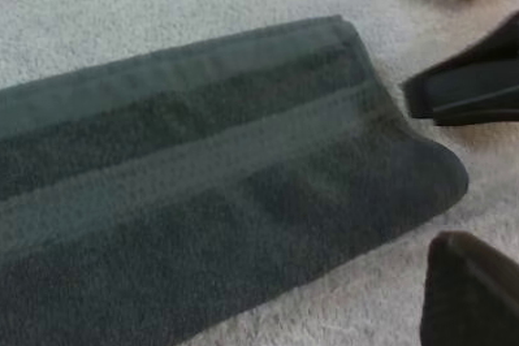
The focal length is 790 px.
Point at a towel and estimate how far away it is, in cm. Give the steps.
Pixel: (120, 204)
Opposite edges: (126, 60), (240, 311)
Size in pixels = sqrt((240 - 126)^2 + (311 - 60)^2) = 276 px
True size ≈ 13.8 cm
Distance = focal length * true size / size in pixels = 790 * 13.8 / 276 = 39.5 cm
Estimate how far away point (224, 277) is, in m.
0.368
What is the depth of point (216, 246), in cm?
37.5
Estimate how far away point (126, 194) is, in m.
0.371
